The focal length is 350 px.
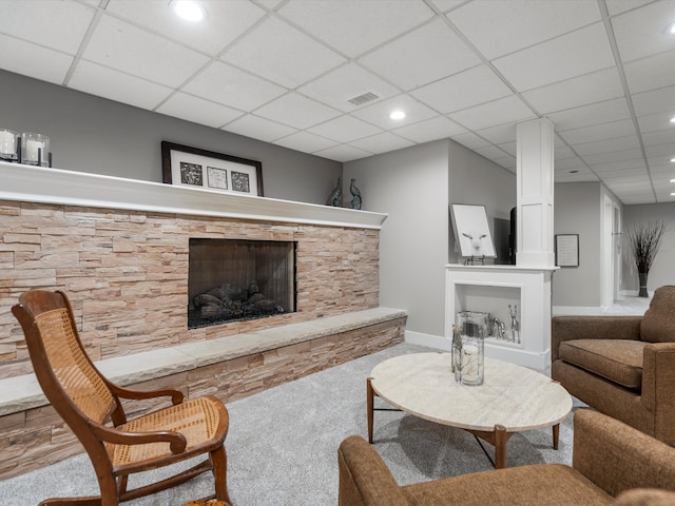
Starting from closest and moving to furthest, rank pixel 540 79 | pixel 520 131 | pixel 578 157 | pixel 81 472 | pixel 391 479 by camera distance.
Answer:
pixel 391 479 < pixel 81 472 < pixel 540 79 < pixel 520 131 < pixel 578 157

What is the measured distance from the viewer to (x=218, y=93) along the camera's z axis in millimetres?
2879

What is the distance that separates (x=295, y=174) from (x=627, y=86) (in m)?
3.35

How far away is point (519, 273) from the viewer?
3.61 metres

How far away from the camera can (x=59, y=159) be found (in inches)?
108

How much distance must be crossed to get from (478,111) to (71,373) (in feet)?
11.6

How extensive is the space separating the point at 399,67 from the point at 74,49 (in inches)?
84.9

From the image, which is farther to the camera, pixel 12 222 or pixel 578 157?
pixel 578 157

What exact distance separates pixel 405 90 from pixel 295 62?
3.08 ft

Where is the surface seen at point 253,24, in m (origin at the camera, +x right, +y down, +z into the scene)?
(-0.49, -1.34, 2.04)

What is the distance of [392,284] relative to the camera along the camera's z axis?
464cm

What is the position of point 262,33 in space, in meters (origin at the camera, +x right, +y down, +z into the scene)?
(-0.46, -1.34, 2.12)

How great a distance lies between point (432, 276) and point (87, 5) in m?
3.79

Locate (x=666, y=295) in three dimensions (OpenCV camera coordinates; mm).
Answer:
(2326, 302, 2469)

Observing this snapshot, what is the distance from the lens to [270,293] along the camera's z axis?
13.0 feet

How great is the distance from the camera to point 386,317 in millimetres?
4176

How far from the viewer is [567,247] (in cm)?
650

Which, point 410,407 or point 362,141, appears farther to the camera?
point 362,141

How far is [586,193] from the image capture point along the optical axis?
20.8 ft

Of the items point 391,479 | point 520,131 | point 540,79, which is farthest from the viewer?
point 520,131

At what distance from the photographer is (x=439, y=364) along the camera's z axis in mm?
2295

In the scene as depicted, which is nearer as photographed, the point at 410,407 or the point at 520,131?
the point at 410,407

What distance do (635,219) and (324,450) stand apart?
34.7 feet
